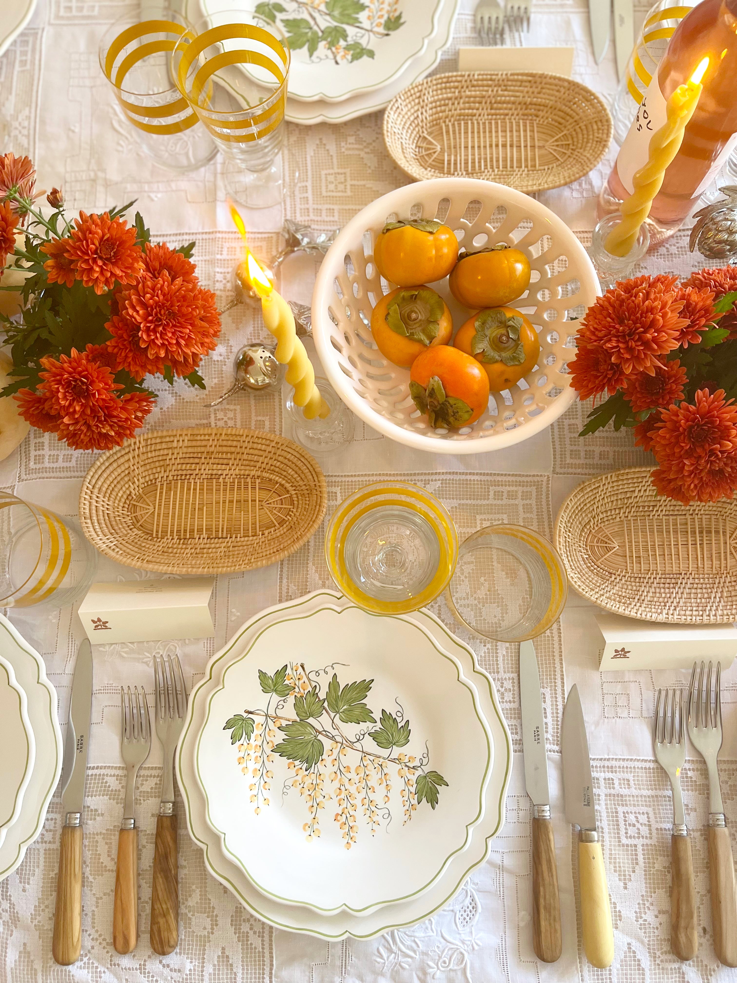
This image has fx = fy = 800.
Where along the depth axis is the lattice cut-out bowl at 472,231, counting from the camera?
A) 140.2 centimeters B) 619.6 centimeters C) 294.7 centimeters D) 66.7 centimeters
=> D
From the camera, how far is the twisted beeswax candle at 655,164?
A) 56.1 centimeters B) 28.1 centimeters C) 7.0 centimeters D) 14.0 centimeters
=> A
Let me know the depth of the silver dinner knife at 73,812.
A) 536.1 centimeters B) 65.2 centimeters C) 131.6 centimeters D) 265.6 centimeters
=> B
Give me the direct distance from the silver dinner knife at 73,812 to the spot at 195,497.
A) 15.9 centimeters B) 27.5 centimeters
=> B
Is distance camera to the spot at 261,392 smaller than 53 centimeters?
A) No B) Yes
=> A
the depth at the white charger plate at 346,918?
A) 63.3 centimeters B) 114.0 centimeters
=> A
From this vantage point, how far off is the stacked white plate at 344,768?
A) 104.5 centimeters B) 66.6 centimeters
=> B
